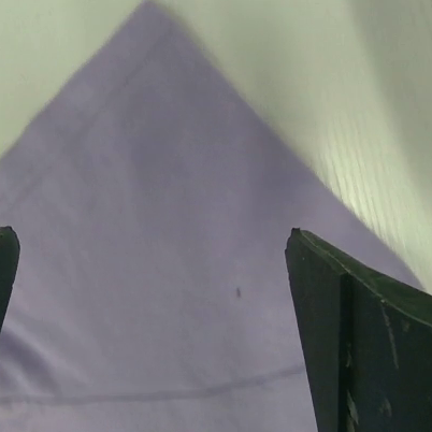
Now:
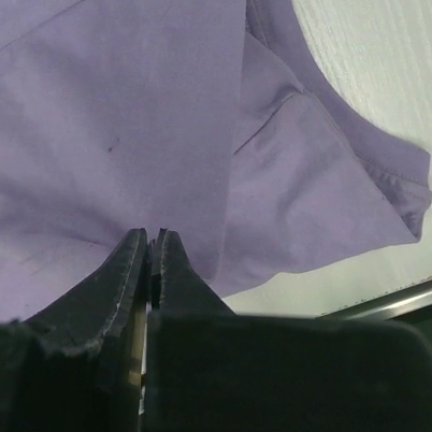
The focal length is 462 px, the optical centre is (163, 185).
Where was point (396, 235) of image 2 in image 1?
out of view
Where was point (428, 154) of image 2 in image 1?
out of view
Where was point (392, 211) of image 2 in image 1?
out of view
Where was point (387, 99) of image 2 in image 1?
out of view
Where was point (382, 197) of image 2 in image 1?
out of view
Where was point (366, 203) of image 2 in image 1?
out of view
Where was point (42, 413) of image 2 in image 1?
on the gripper
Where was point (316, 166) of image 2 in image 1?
out of view
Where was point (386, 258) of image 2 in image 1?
out of view
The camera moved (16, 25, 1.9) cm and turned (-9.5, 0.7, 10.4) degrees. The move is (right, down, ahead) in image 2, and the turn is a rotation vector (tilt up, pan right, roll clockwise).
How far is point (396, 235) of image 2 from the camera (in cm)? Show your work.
Match in image 1: out of view, so can't triangulate
Estimated depth ≈ 26.3 cm
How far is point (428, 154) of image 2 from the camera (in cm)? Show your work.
Match in image 1: out of view, so can't triangulate
Estimated depth ≈ 25.2 cm
